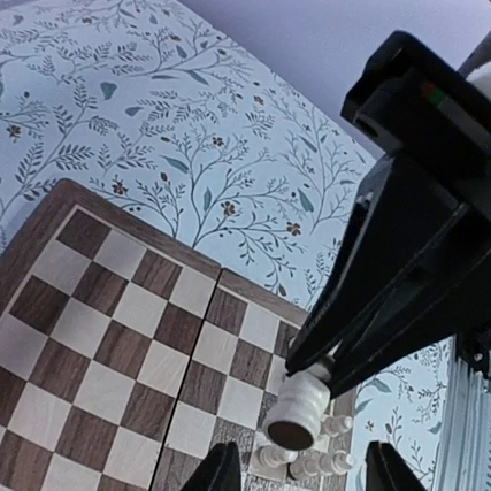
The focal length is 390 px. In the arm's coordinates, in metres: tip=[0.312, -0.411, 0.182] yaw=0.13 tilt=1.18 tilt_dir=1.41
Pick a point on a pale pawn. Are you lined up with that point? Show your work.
Pale pawn: pixel (271, 455)
Spot straight below the gripper: (155, 478)
Gap right in the image ≈ 0.073 m
Gap up in the image ≈ 0.024 m
Image right, in the arm's axes = (cos(yaw), sin(yaw)) = (cos(0.13), sin(0.13)) = (0.992, 0.130)
Image up, in the arm's axes = (-sin(yaw), cos(yaw)) = (-0.130, 0.992)
Move = gap right × image right + gap up × image up = 0.073 × (0.992, 0.130) + 0.024 × (-0.130, 0.992) = (0.069, 0.033) m
New position = tip + move = (0.312, -0.411) + (0.069, 0.033) = (0.381, -0.378) m
Length of the move = √(0.069² + 0.033²) = 0.076 m
Lined up (within 0.02 m)? 0.076 ≥ 0.02, so no
